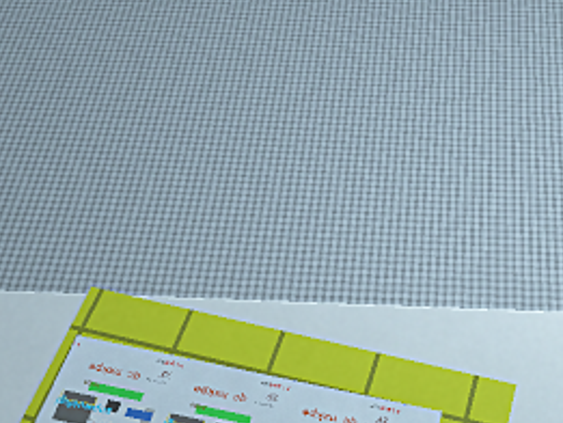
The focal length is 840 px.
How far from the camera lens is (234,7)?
163.1 cm

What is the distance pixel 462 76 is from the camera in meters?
1.456

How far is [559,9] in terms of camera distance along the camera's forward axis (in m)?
1.517

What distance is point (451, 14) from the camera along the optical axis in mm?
1547

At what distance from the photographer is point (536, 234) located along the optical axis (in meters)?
1.249

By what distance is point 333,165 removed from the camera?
138.4 centimetres

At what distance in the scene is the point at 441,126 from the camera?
4.588ft
